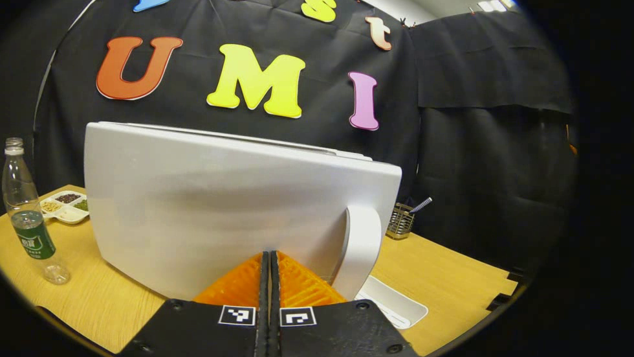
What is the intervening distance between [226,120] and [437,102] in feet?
3.437

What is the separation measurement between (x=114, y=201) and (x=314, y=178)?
6.89 inches

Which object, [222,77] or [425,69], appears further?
[425,69]

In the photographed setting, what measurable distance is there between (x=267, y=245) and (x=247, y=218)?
1.11 inches

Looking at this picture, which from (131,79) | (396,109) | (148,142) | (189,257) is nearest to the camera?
(148,142)

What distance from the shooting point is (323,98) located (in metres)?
0.727

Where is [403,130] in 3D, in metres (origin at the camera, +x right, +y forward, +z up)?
(0.427, 0.918, 0.248)

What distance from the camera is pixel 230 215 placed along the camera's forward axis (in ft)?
0.436

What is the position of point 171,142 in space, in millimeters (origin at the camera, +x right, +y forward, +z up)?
(-100, 115, 27)

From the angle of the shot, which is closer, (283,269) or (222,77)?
(283,269)

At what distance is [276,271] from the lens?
115mm

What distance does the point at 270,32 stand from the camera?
0.592 m

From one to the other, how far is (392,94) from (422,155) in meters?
0.376

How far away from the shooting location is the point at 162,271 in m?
0.135

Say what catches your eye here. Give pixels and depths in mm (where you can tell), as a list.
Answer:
- counter (85, 302)
- microwave door (227, 205): 131 mm

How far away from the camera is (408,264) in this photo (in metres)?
0.418

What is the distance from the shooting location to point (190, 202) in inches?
4.97

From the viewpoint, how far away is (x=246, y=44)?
0.562m
